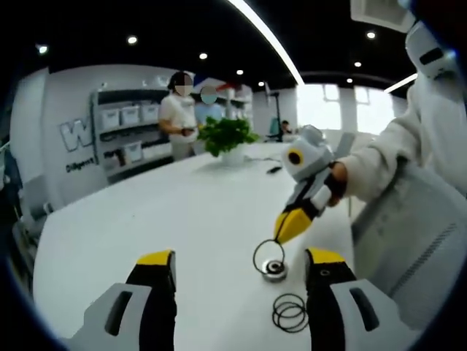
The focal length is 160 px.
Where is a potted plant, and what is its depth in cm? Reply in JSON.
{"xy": [224, 137], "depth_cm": 83.0}
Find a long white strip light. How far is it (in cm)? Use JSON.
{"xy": [290, 66], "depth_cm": 291.3}
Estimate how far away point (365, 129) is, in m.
3.564
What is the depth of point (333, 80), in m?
3.669
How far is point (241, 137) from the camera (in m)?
0.833
